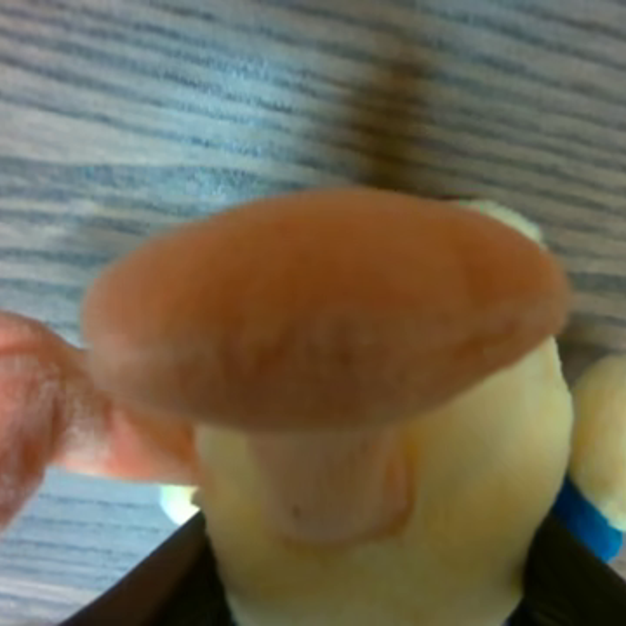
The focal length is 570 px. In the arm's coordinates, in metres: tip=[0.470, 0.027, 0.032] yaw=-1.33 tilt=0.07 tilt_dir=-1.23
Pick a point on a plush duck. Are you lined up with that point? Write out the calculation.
Plush duck: pixel (312, 374)
Going straight down, the gripper lands at: (356, 393)
Gap right in the picture ≈ -0.007 m
Gap up in the picture ≈ 0.038 m
Picture right, in the arm's axes = (cos(yaw), sin(yaw)) = (cos(-1.33), sin(-1.33)) = (0.238, -0.971)
Picture up, in the arm's axes = (-sin(yaw), cos(yaw)) = (0.971, 0.238)
Move = gap right · picture right + gap up · picture up = -0.007 · (0.238, -0.971) + 0.038 · (0.971, 0.238) = (0.035, 0.016) m
New position = tip + move = (0.470, 0.027) + (0.035, 0.016) = (0.505, 0.043) m
Length of the move = √(0.035² + 0.016²) = 0.038 m
Lined up (within 0.02 m)? 0.038 ≥ 0.02, so no
